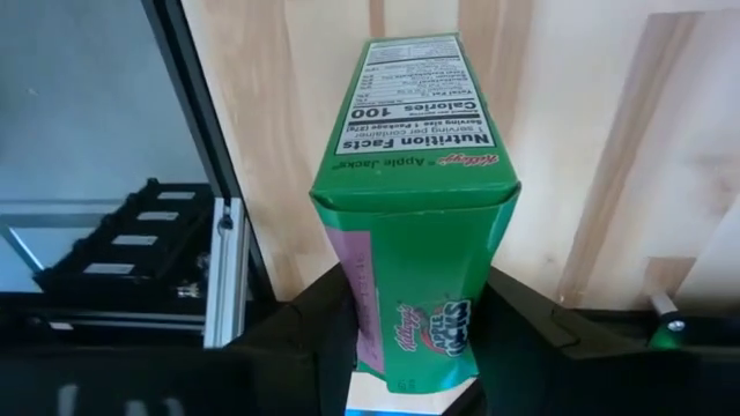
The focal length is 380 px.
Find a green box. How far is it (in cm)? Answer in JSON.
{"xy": [413, 220], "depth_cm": 6.6}
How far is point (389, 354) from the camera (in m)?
0.092
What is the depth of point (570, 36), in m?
0.186
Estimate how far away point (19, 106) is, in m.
1.003
